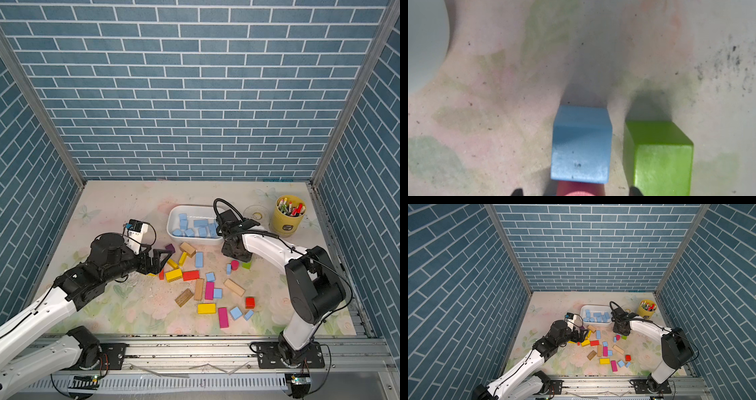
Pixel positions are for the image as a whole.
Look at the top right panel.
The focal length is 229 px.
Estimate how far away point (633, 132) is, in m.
0.128
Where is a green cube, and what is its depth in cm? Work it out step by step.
Pixel: (659, 162)
Opposite edges: (633, 161), (692, 161)
Size in pixels = 692 - 633 = 59 px
Actual size ≈ 2.9 cm
Distance = focal length · actual size / size in pixels = 229 · 2.9 / 59 = 11.3 cm
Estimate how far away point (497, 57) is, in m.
0.141
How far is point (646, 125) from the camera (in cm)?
13.6
